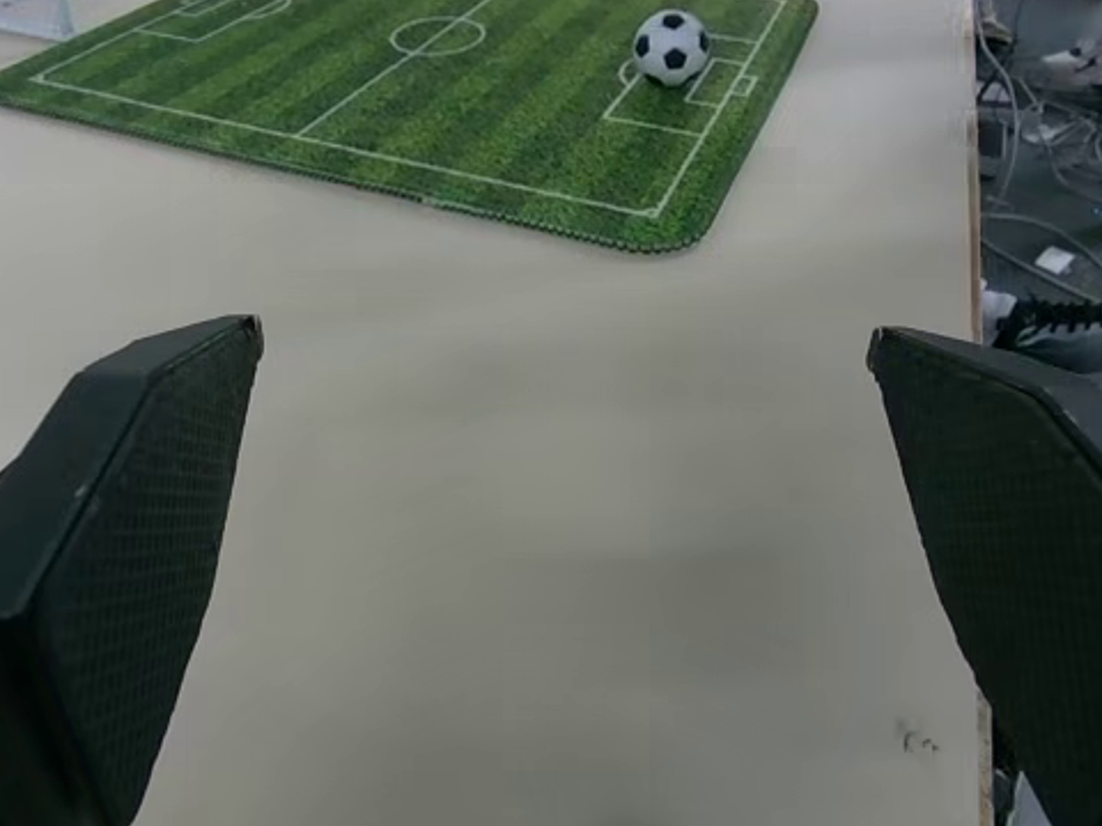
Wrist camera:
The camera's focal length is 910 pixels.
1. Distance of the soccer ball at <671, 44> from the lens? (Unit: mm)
276 millimeters
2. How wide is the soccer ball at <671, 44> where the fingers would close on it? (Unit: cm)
2.2 centimeters
